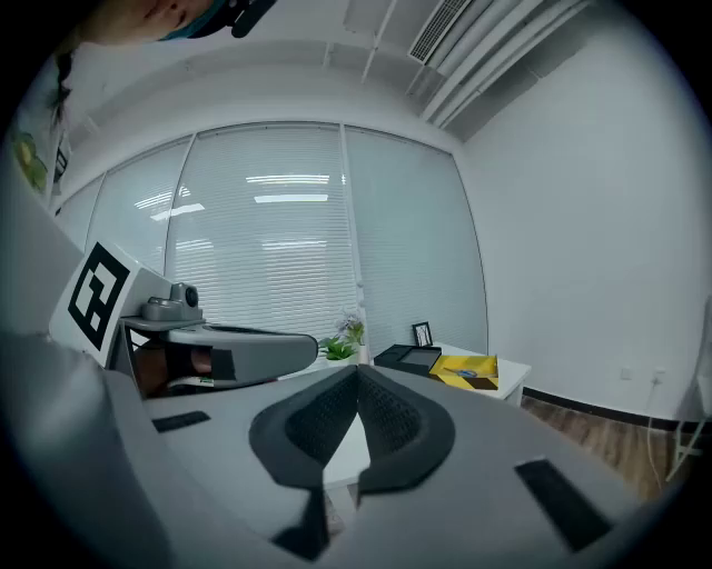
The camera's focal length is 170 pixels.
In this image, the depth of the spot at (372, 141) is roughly 1074 mm.
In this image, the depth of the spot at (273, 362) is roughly 102 mm.
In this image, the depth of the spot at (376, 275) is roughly 976 mm.
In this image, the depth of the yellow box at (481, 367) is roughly 588 mm.
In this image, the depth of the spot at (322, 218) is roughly 904 mm.
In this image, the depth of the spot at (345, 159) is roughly 971 mm.
